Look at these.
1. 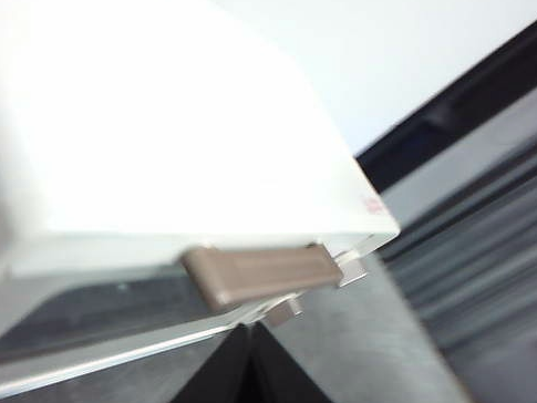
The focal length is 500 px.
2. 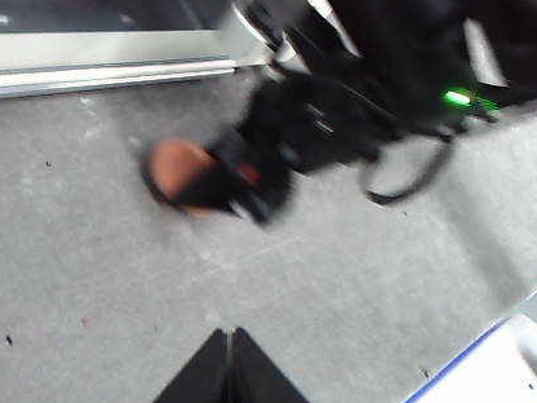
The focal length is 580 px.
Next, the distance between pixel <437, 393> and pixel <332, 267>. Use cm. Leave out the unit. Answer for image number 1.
68.5
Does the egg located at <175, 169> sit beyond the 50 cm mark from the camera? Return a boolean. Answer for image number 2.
false
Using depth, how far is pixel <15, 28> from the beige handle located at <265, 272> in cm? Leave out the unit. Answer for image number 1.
14.4
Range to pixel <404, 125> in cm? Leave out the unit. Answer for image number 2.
32.7
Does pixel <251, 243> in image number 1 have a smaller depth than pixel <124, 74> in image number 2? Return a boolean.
true
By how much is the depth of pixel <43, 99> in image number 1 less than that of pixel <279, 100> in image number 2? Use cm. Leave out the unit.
19.5
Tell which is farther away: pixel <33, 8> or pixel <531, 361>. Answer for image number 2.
pixel <531, 361>
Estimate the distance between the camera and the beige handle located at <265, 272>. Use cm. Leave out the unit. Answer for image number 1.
24.0
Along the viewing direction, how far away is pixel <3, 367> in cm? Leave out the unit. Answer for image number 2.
30.0
